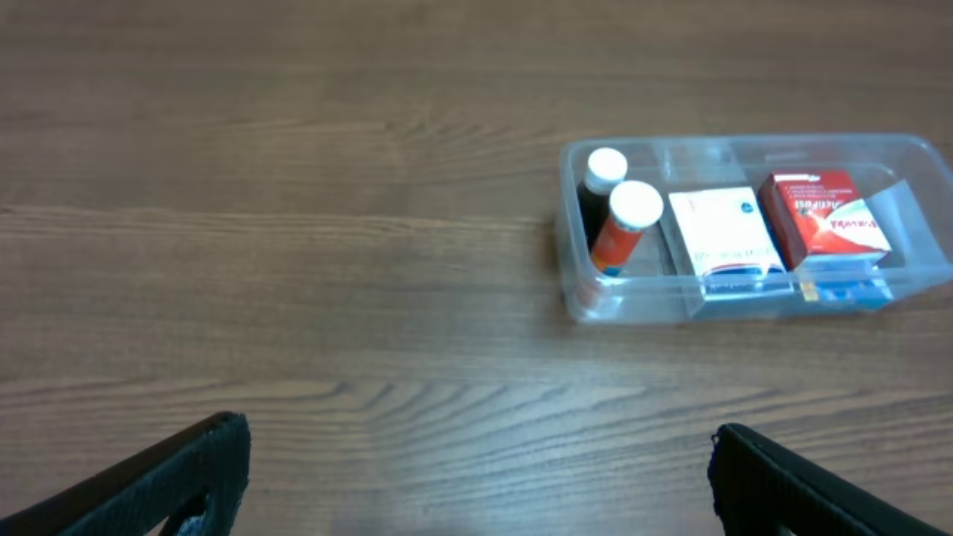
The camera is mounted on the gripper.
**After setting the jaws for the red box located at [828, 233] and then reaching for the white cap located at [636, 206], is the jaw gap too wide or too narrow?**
too wide

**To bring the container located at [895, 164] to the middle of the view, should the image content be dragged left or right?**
left

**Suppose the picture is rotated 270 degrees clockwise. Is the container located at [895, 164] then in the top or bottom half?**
top

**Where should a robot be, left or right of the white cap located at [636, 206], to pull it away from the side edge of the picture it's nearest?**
left

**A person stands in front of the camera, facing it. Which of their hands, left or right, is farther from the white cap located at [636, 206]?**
right

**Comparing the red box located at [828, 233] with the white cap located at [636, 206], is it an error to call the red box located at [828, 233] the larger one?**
no

